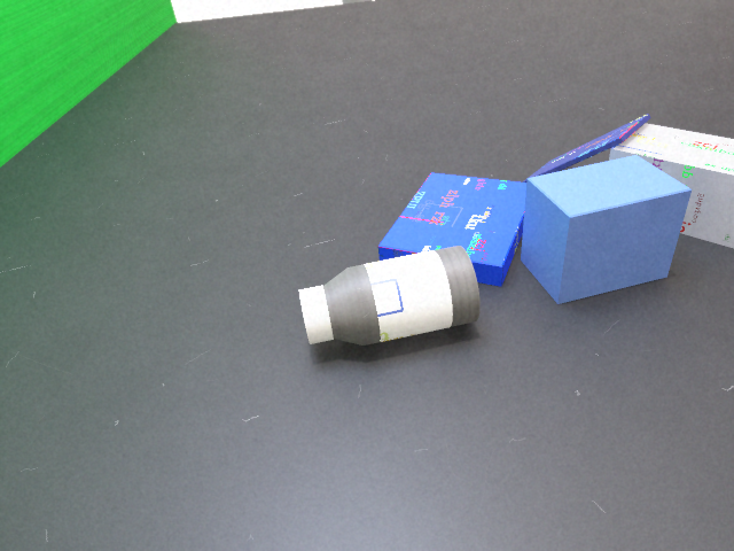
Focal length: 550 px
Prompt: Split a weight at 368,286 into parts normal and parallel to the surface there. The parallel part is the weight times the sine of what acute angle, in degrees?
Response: Approx. 26 deg.

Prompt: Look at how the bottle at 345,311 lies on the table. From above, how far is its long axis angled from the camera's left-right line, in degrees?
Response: Approx. 11 deg.

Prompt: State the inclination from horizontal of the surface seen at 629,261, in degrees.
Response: Approx. 90 deg.

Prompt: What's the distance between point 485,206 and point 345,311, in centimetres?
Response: Approx. 15 centimetres.

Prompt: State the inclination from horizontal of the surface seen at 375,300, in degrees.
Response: Approx. 47 deg.

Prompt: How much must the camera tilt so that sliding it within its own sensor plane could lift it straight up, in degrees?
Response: Approx. 37 deg.

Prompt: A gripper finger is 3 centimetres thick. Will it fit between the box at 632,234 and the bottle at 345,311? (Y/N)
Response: Y.

